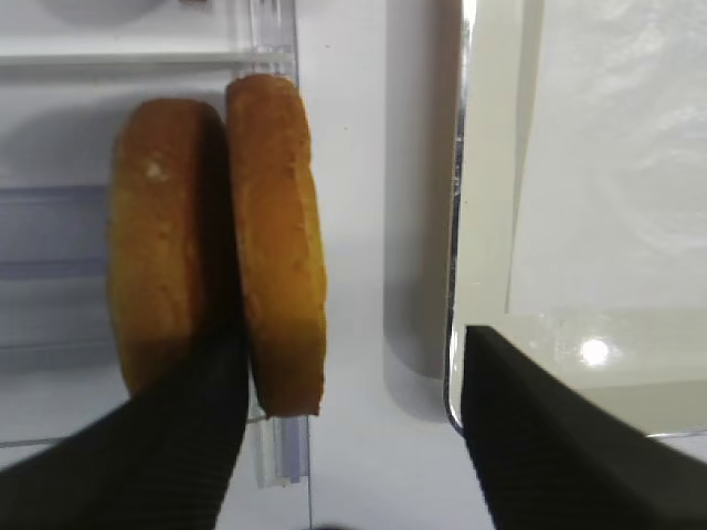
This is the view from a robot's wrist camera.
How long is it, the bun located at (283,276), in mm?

around 83 millimeters

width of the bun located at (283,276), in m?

It measures about 0.018 meters.

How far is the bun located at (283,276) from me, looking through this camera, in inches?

That's 4.6 inches.

